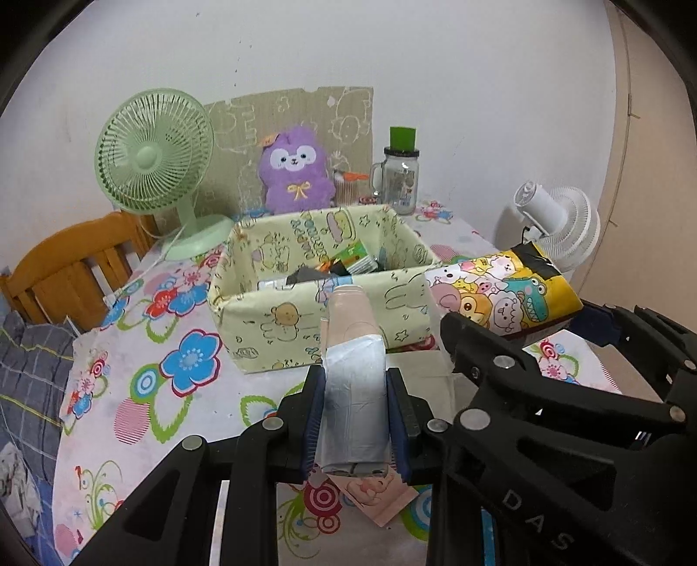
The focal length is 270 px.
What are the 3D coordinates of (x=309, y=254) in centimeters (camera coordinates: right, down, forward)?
(-5.4, -6.4, 33.8)

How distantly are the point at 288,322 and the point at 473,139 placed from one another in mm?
707

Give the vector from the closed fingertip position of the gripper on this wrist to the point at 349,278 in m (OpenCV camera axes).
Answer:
(-0.001, -0.054, 0.067)

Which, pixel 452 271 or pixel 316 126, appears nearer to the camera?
pixel 452 271

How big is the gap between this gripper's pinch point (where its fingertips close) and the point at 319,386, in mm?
34

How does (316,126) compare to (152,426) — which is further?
(316,126)

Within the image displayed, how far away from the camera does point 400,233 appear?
11.22 inches

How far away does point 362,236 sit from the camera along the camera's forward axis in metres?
0.339

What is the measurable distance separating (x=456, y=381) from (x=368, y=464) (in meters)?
0.181

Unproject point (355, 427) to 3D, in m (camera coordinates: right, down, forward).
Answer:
(0.002, 0.047, 0.095)

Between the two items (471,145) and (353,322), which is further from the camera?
(471,145)

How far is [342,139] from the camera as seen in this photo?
533 mm

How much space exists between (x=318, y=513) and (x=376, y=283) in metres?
0.184

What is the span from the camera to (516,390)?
6.4 centimetres

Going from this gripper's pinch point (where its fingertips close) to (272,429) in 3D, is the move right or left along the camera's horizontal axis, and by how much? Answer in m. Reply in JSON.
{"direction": "left", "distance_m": 0.023}

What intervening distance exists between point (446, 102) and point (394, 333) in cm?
62.3

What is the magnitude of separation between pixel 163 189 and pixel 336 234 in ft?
0.973

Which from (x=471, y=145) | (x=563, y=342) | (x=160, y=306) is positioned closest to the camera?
(x=563, y=342)

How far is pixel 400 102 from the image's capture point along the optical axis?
49.2 cm

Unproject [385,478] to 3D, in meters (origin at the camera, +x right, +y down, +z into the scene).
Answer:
(0.025, 0.129, 0.168)

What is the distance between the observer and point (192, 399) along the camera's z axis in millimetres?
225

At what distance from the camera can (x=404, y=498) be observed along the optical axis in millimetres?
160

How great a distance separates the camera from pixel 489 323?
0.350 feet

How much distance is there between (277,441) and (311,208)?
482 mm

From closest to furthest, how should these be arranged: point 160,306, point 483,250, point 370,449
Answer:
1. point 370,449
2. point 160,306
3. point 483,250

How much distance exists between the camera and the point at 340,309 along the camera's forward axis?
0.452 ft

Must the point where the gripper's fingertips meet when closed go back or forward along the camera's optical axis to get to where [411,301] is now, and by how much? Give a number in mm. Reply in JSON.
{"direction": "forward", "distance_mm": 99}
